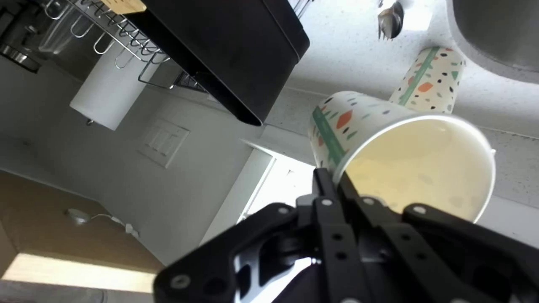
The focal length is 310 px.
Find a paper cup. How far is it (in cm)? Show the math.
Position in the image: (425, 93)
Endpoints: (407, 72), (458, 86)
Size in pixels = sqrt((458 - 407)^2 + (86 - 72)^2) = 53 px
Physical size: about 6.3 cm
Distance from the camera = focal length * physical size / size in pixels = 310 * 6.3 / 53 = 36.8 cm
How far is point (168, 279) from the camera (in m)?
0.08
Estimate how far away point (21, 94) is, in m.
1.32
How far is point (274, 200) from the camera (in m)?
0.67
